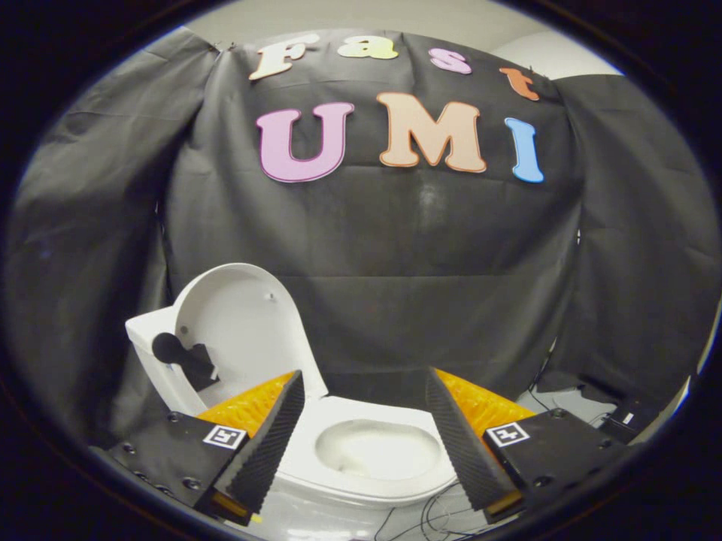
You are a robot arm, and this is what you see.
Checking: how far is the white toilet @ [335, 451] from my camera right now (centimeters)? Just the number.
42.9
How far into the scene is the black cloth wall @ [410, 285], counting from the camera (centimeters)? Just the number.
73.9
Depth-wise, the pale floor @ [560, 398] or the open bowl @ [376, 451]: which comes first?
open bowl
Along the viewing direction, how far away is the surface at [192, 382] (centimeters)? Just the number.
24.5
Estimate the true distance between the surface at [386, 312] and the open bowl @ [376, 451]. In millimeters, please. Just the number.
470
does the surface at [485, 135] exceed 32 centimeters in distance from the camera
yes
